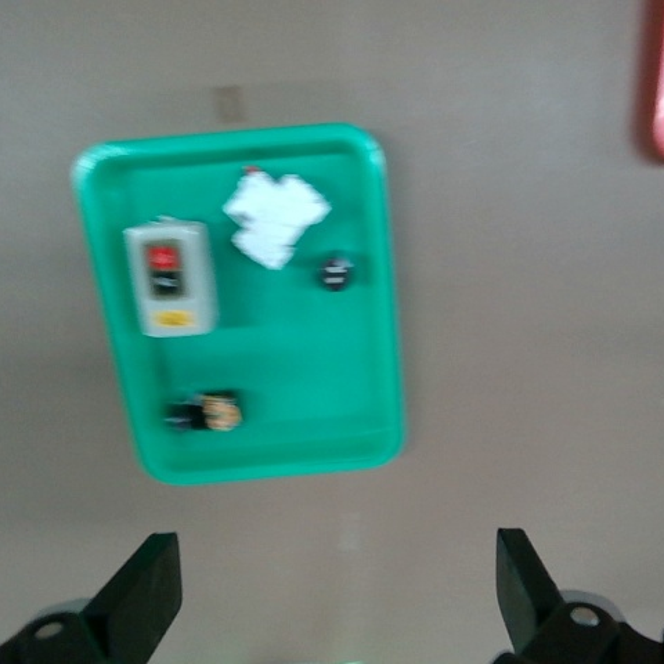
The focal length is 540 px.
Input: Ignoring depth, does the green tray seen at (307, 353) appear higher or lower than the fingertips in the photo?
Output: higher
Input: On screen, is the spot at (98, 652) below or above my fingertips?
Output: below
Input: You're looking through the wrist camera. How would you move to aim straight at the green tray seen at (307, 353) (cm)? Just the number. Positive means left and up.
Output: (+5.8, +1.4)
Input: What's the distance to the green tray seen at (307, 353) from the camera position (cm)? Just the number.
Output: 53.8
